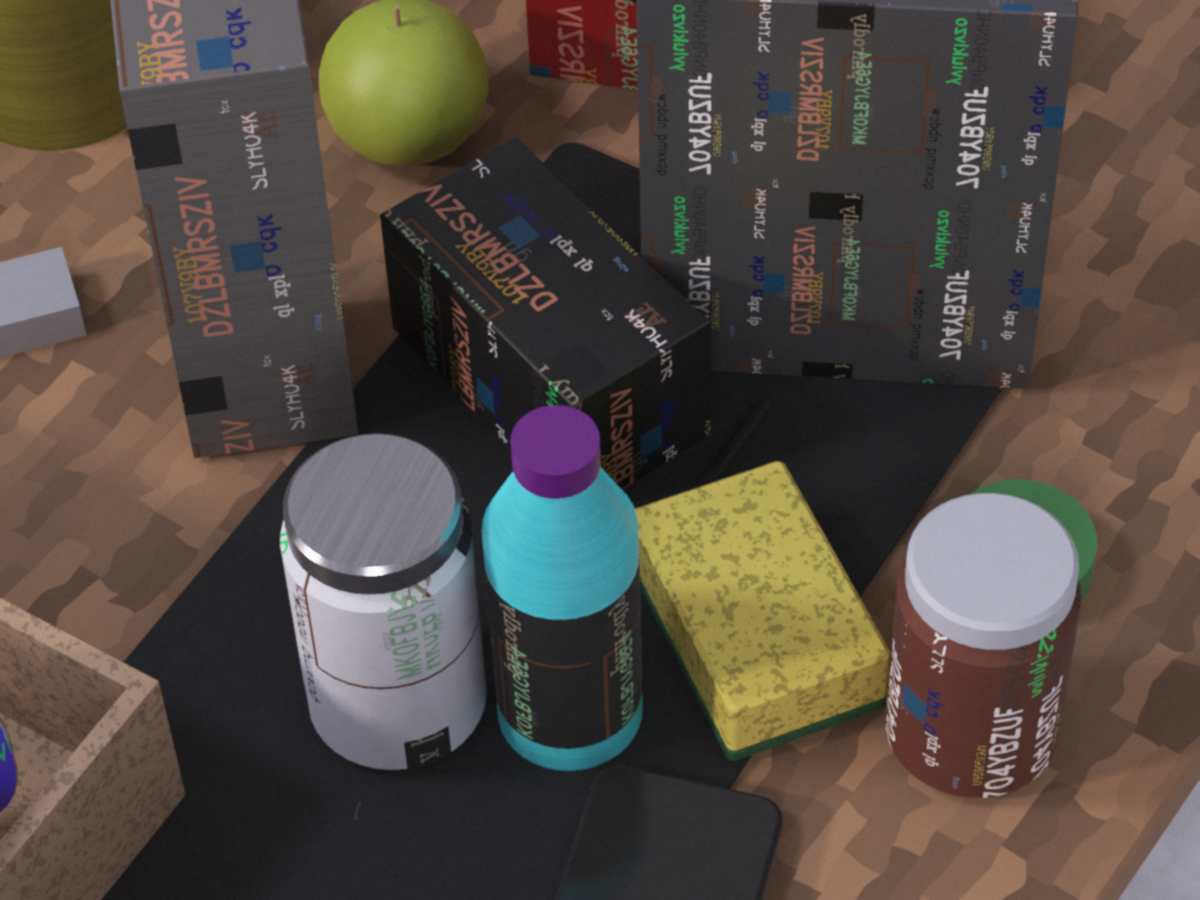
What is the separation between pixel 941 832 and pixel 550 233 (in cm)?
28.1

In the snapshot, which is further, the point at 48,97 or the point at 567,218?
the point at 48,97

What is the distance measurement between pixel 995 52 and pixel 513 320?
0.703 feet

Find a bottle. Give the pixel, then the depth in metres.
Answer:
(563, 597), 1.084 metres

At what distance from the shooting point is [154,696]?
3.647ft

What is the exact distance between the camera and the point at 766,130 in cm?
117.4

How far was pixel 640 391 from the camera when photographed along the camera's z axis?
1212 millimetres

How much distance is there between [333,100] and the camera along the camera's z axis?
1332 millimetres

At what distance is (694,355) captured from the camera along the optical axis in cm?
122.0

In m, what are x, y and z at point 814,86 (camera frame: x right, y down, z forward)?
(0.078, -0.133, 1.153)

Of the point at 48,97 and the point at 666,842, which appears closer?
the point at 666,842

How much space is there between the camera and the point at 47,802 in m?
1.08

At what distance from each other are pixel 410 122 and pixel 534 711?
29.7 cm

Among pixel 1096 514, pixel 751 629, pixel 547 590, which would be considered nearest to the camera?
pixel 547 590

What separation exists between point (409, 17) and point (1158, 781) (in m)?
0.45

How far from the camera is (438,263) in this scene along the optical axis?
48.53 inches

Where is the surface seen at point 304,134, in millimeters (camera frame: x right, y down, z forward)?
(-106, -113, 1133)

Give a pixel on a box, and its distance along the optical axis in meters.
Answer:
(546,311), 1.216 meters

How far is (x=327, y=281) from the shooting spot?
119.6 cm
